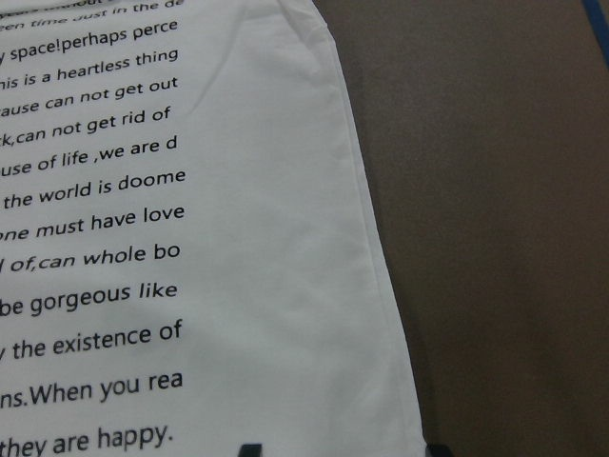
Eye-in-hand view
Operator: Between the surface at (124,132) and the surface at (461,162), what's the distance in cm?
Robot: 19.6cm
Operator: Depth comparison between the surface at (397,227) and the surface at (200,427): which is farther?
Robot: the surface at (397,227)
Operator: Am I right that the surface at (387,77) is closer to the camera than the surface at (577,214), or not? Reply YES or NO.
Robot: NO
